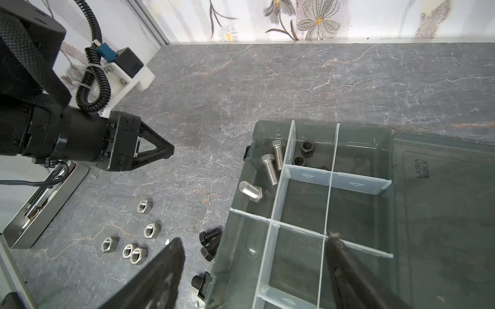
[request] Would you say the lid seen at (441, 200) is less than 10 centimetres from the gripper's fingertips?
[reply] No
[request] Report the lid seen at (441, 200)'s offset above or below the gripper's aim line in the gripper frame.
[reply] 6.4 centimetres down
